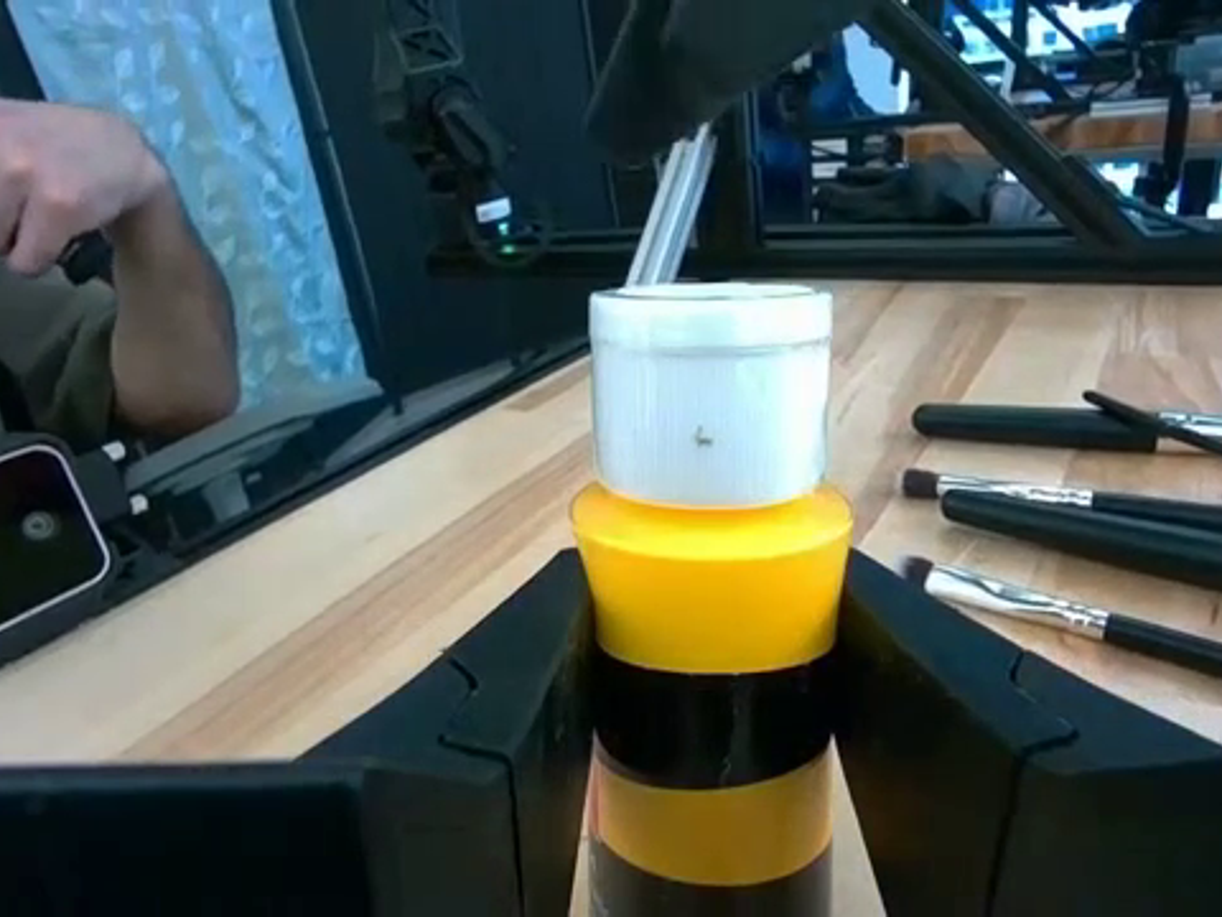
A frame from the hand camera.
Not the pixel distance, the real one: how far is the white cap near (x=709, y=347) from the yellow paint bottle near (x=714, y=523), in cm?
Somewhere around 1.8cm.
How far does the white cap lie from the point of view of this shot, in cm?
Roughly 8.2cm from the viewpoint.
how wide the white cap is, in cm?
Just about 2.5cm.
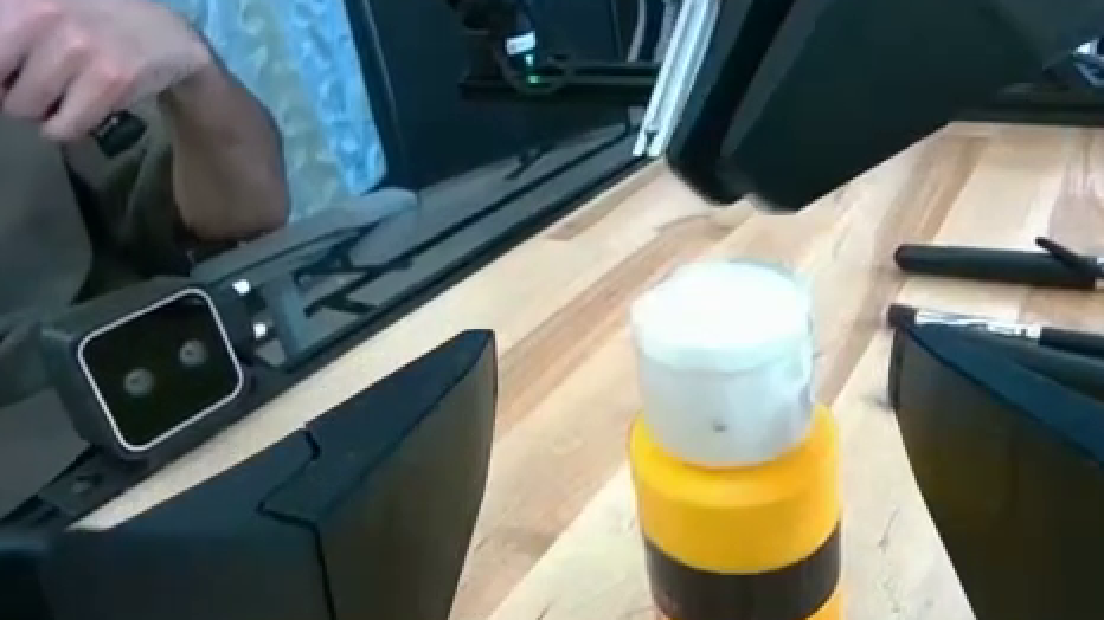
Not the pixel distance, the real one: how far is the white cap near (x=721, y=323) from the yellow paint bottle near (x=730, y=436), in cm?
Somewhere around 1.6cm.
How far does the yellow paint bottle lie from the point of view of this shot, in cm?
Roughly 10.6cm from the viewpoint.
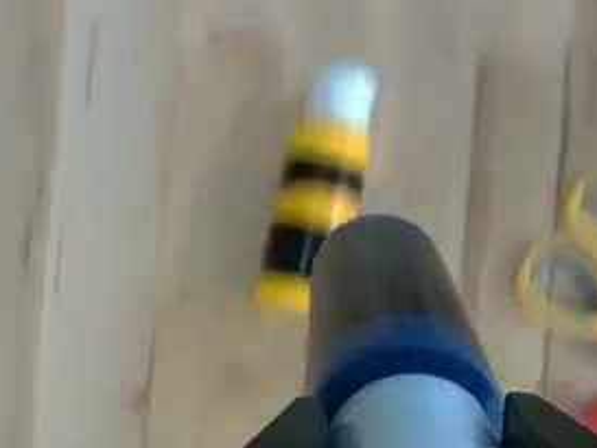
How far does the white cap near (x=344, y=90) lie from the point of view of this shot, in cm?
Roughly 28.5cm from the viewpoint.
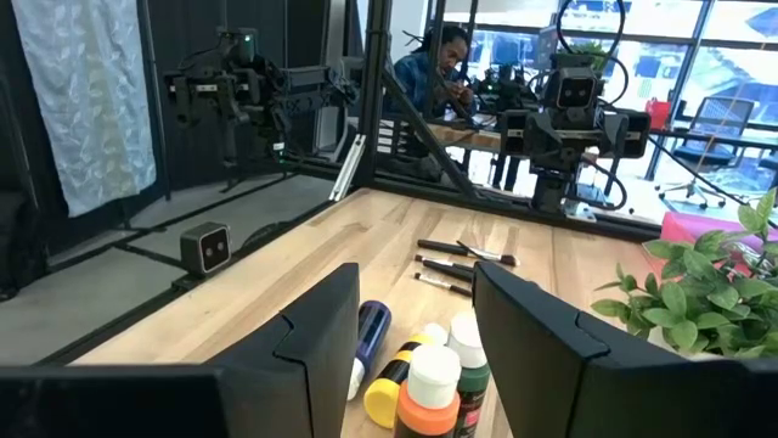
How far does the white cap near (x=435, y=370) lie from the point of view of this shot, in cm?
Roughly 20.1cm from the viewpoint.
